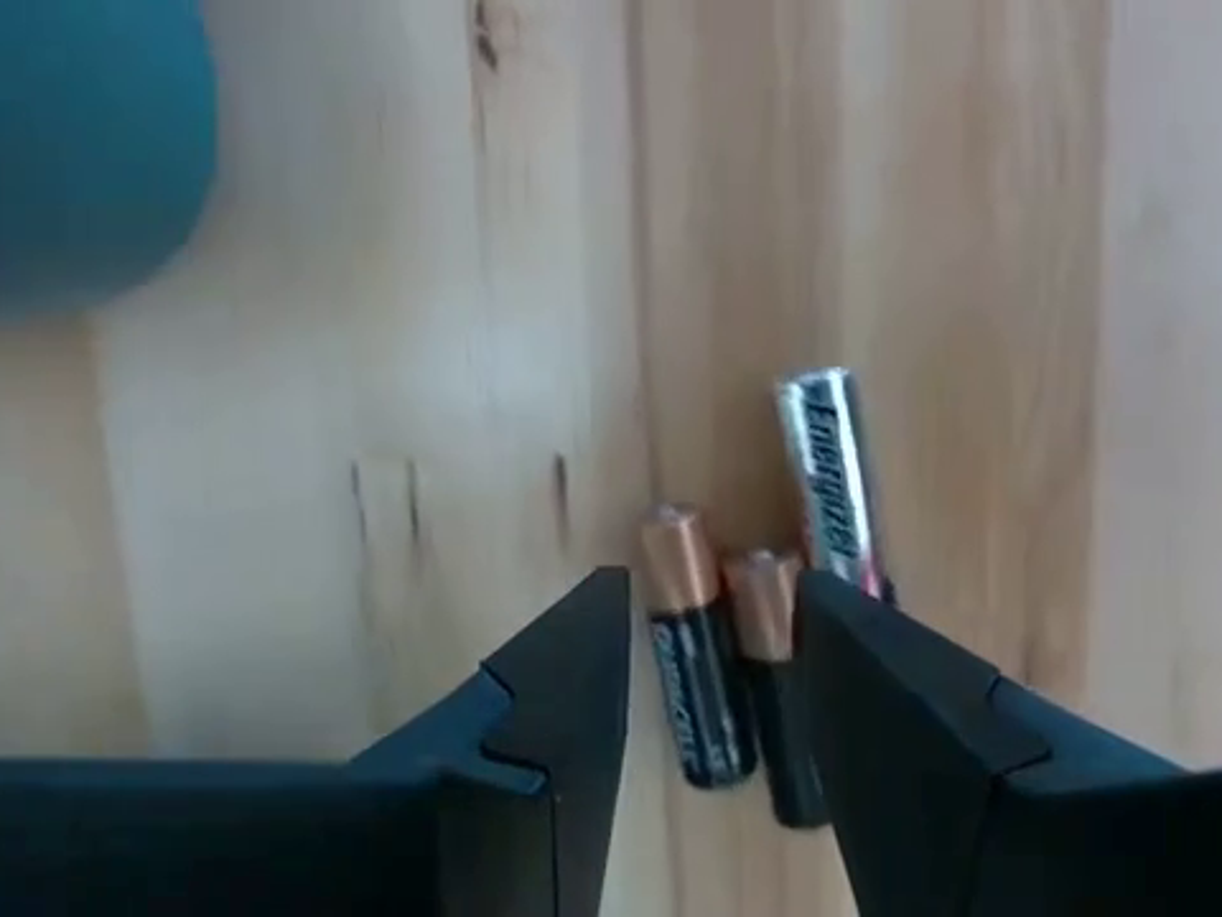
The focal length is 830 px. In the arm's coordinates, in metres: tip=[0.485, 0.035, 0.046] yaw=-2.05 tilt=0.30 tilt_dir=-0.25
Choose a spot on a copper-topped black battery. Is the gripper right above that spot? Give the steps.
Copper-topped black battery: pixel (688, 676)
Where the gripper would land: (717, 571)
Gap right in the image ~ -0.005 m
Gap up in the image ~ -0.017 m
Image right, in the arm's axes = (cos(yaw), sin(yaw)) = (cos(-2.05), sin(-2.05)) = (-0.461, -0.887)
Image up, in the arm's axes = (-sin(yaw), cos(yaw)) = (0.887, -0.461)
Move = gap right * image right + gap up * image up = -0.005 * (-0.461, -0.887) + (-0.017) * (0.887, -0.461) = (-0.013, 0.012) m
New position = tip + move = (0.485, 0.035) + (-0.013, 0.012) = (0.472, 0.047) m
Distance to move = sqrt((-0.013)**2 + 0.012**2) = 0.018 m
Lined up (within 0.02 m)? 0.018 < 0.02, so yes
